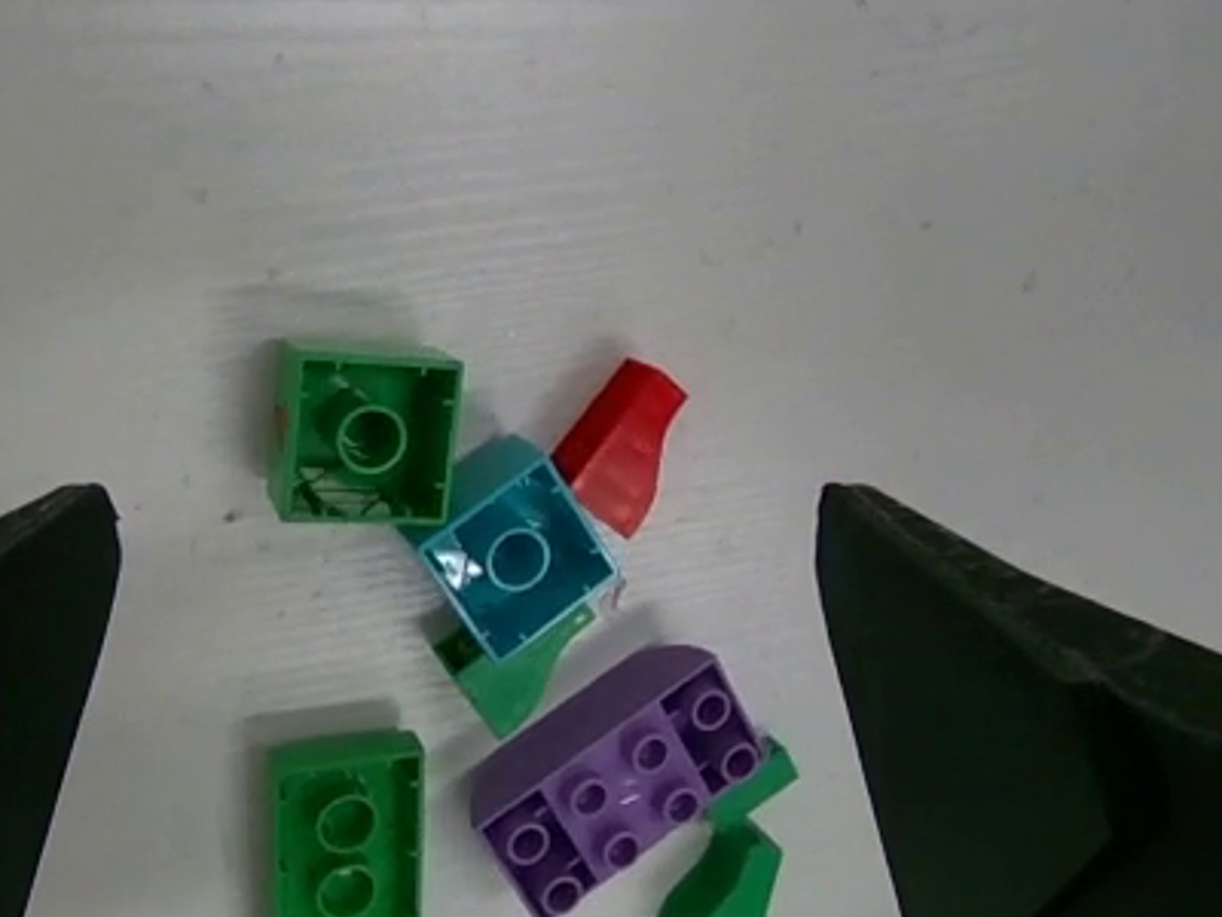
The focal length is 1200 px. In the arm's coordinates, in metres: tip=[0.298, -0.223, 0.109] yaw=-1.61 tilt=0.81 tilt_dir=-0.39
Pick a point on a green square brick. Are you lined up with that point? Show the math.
Green square brick: pixel (368, 435)
Spot straight below the gripper: (333, 417)
Error right in the image ≈ 0.008 m
Error up in the image ≈ -0.005 m
Image right, in the arm's axes = (cos(yaw), sin(yaw)) = (cos(-1.61), sin(-1.61)) = (-0.039, -0.999)
Image up, in the arm's axes = (-sin(yaw), cos(yaw)) = (0.999, -0.039)
Move = error right × image right + error up × image up = 0.008 × (-0.039, -0.999) + (-0.005) × (0.999, -0.039) = (-0.005, -0.008) m
Target = tip + move = (0.298, -0.223) + (-0.005, -0.008) = (0.293, -0.231) m
Distance to move = √((-0.005)² + (-0.008)²) = 0.009 m
Lined up (within 0.02 m)? 0.009 < 0.02, so yes
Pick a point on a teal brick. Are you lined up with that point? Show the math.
Teal brick: pixel (520, 548)
Spot straight below the gripper: (333, 417)
Error right in the image ≈ 0.039 m
Error up in the image ≈ -0.029 m
Image right, in the arm's axes = (cos(yaw), sin(yaw)) = (cos(-1.61), sin(-1.61)) = (-0.039, -0.999)
Image up, in the arm's axes = (-sin(yaw), cos(yaw)) = (0.999, -0.039)
Move = error right × image right + error up × image up = 0.039 × (-0.039, -0.999) + (-0.029) × (0.999, -0.039) = (-0.030, -0.038) m
Target = tip + move = (0.298, -0.223) + (-0.030, -0.038) = (0.268, -0.261) m
Distance to move = √((-0.030)² + (-0.038)²) = 0.048 m
Lined up (within 0.02 m)? 0.048 ≥ 0.02, so no
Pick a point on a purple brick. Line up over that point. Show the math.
Purple brick: pixel (633, 784)
Spot straight below the gripper: (333, 417)
Error right in the image ≈ 0.065 m
Error up in the image ≈ -0.085 m
Image right, in the arm's axes = (cos(yaw), sin(yaw)) = (cos(-1.61), sin(-1.61)) = (-0.039, -0.999)
Image up, in the arm's axes = (-sin(yaw), cos(yaw)) = (0.999, -0.039)
Move = error right × image right + error up × image up = 0.065 × (-0.039, -0.999) + (-0.085) × (0.999, -0.039) = (-0.087, -0.062) m
Target = tip + move = (0.298, -0.223) + (-0.087, -0.062) = (0.211, -0.285) m
Distance to move = √((-0.087)² + (-0.062)²) = 0.107 m
Lined up before moving (within 0.02 m)? 0.107 ≥ 0.02, so no
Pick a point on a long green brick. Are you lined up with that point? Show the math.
Long green brick: pixel (346, 884)
Spot straight below the gripper: (333, 417)
Error right in the image ≈ 0.005 m
Error up in the image ≈ -0.103 m
Image right, in the arm's axes = (cos(yaw), sin(yaw)) = (cos(-1.61), sin(-1.61)) = (-0.039, -0.999)
Image up, in the arm's axes = (-sin(yaw), cos(yaw)) = (0.999, -0.039)
Move = error right × image right + error up × image up = 0.005 × (-0.039, -0.999) + (-0.103) × (0.999, -0.039) = (-0.103, -0.001) m
Target = tip + move = (0.298, -0.223) + (-0.103, -0.001) = (0.195, -0.224) m
Distance to move = √((-0.103)² + (-0.001)²) = 0.103 m
Lined up (within 0.02 m)? 0.103 ≥ 0.02, so no
